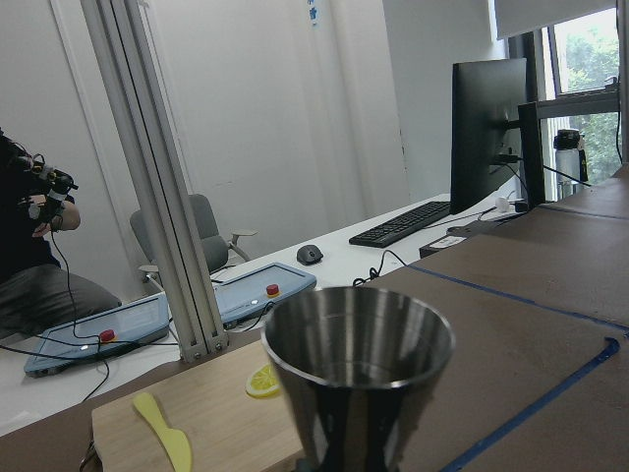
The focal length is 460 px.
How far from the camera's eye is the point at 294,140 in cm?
286.0

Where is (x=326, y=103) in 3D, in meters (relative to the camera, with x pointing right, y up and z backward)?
(0.068, 0.786, -2.663)

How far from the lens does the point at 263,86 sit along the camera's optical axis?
271.0 cm

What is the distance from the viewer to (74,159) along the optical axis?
223.9 cm

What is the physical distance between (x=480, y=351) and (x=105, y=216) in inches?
87.16

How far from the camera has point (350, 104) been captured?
2609mm

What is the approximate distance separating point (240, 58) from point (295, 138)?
561 millimetres

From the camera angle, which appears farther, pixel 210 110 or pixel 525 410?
pixel 210 110

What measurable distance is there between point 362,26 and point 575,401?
2.30 metres

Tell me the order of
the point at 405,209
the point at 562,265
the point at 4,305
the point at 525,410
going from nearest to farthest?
the point at 525,410
the point at 562,265
the point at 4,305
the point at 405,209

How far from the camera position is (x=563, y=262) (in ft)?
2.47

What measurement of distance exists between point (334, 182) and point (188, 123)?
0.95 metres

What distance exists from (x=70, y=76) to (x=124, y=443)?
7.221 feet

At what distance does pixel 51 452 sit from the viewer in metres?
0.52

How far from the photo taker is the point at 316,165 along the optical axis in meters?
2.97

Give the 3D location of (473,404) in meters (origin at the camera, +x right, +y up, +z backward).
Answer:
(0.160, -0.168, -0.463)

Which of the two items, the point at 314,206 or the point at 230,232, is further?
the point at 314,206

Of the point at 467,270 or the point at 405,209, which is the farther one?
the point at 405,209

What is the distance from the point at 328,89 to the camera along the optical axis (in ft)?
8.48

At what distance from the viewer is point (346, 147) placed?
273.8 cm

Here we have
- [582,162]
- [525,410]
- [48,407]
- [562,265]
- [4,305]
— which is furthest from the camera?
[4,305]

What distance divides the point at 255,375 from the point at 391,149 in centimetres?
208.7

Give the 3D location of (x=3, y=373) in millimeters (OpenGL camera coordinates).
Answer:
(-683, -295, -996)
